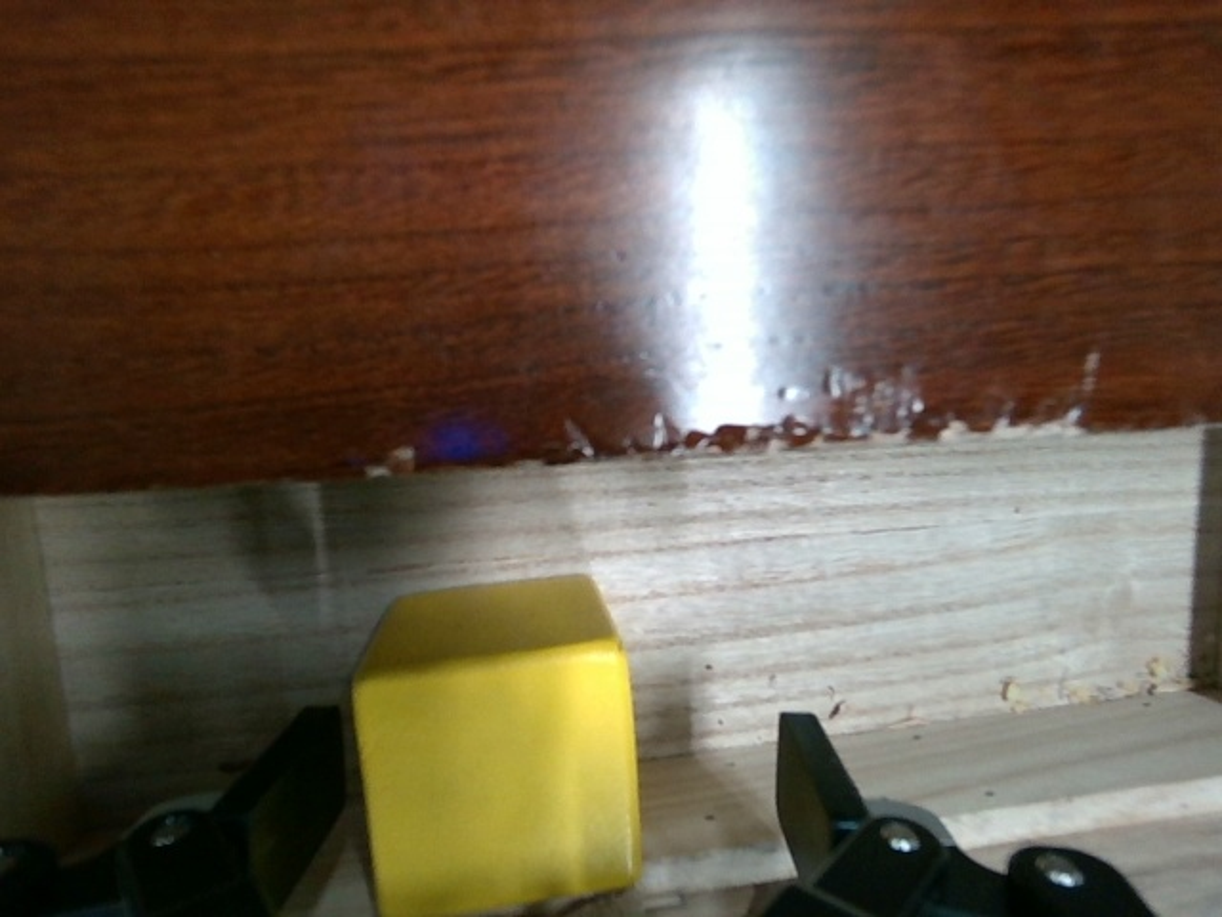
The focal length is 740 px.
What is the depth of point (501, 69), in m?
0.09
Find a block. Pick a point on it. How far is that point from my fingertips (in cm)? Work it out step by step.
Where the fingertips would meet: at (567, 730), depth ≈ 16.4 cm
Block: at (489, 688), depth ≈ 12.9 cm
Forward = object depth - fingertip depth = 12.9 - 16.4 = -3.5 cm
Right of the fingertips ≈ -1.1 cm
Down from the fingertips ≈ -2.0 cm
Straight-line distance = √(forward² + right² + down²) = √((-3.5)² + (-1.1)² + (-2.0)²) = 4.2 cm
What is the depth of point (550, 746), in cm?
13.2
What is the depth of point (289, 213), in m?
0.08
